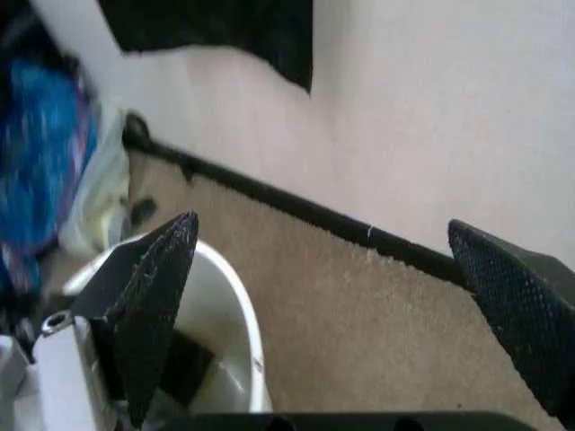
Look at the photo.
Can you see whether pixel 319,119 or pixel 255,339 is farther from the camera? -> pixel 319,119
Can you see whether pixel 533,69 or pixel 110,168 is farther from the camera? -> pixel 110,168
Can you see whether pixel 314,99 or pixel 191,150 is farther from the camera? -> pixel 191,150
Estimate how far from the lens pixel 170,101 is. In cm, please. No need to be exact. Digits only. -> 64
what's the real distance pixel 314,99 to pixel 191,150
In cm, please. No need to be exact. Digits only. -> 38
